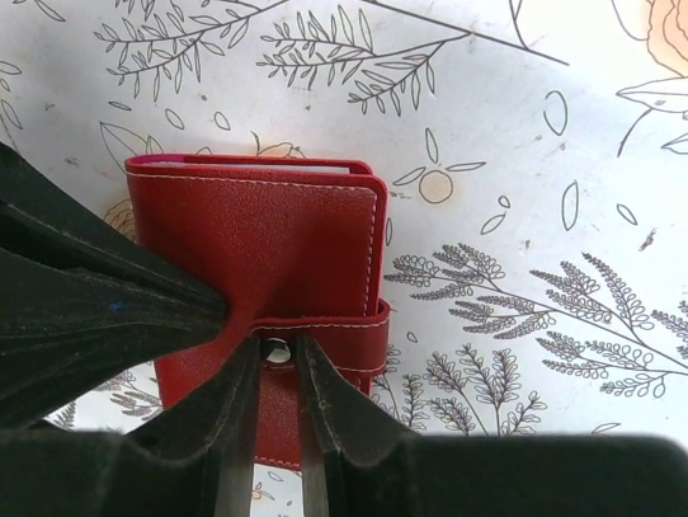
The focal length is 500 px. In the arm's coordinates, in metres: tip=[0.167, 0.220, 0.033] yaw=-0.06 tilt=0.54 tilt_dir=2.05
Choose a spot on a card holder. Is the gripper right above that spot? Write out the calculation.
Card holder: at (258, 239)
Spot straight below the gripper: (280, 345)
Error right in the picture ≈ -0.008 m
Error up in the picture ≈ 0.032 m
Picture right, in the arm's axes = (cos(yaw), sin(yaw)) = (cos(-0.06), sin(-0.06)) = (0.998, -0.060)
Picture up, in the arm's axes = (-sin(yaw), cos(yaw)) = (0.060, 0.998)
Move = error right * picture right + error up * picture up = -0.008 * (0.998, -0.060) + 0.032 * (0.060, 0.998) = (-0.006, 0.032) m
Goal = tip + move = (0.167, 0.220) + (-0.006, 0.032) = (0.161, 0.252) m
Distance to move = sqrt((-0.006)^2 + 0.032^2) = 0.033 m
Lined up (within 0.02 m)? 0.033 >= 0.02, so no
